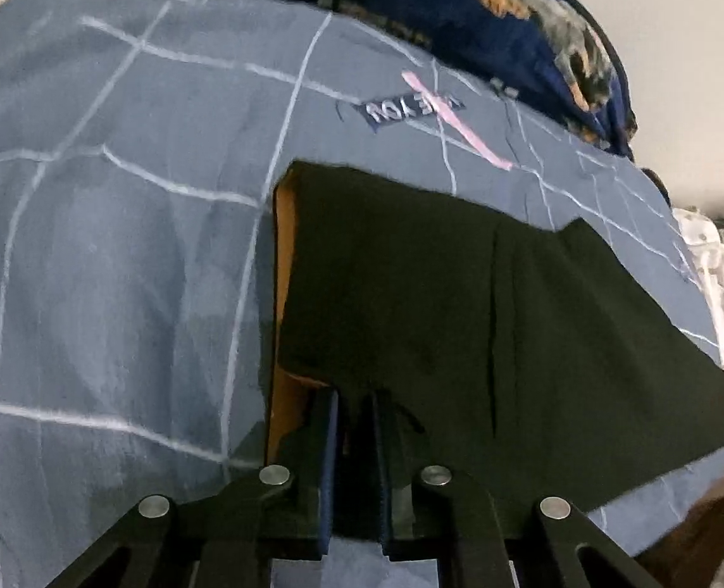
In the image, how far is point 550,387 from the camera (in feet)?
0.673

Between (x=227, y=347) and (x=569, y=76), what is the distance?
49.4 cm

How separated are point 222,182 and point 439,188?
151 millimetres

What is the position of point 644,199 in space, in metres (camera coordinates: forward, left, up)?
(0.549, -0.510, 0.170)

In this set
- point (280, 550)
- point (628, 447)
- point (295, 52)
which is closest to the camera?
point (280, 550)

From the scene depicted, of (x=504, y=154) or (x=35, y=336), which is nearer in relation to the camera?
(x=35, y=336)

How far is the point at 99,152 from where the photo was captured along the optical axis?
15.7 centimetres

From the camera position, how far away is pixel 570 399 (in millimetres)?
212

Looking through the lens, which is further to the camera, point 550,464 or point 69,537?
point 550,464

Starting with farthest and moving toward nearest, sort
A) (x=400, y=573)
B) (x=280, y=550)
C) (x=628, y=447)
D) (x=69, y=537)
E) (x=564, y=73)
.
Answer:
(x=564, y=73) > (x=628, y=447) > (x=400, y=573) > (x=69, y=537) > (x=280, y=550)

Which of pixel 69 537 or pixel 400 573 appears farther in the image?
pixel 400 573

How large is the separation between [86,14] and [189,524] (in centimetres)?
34.4

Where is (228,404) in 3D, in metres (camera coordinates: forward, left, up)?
(0.147, 0.054, -0.045)

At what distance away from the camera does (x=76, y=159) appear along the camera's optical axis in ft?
0.491

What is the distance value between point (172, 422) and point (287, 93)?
217mm

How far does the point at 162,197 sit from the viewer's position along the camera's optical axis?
167 mm

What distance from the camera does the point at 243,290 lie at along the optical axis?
0.171 meters

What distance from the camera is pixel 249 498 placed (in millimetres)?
67

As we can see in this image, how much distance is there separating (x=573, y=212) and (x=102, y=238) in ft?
1.313

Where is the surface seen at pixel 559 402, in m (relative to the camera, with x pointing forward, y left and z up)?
(0.205, -0.119, -0.065)

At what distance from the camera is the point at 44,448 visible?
9.9 centimetres

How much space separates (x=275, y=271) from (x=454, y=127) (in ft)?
0.752

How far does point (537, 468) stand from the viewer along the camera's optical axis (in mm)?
184
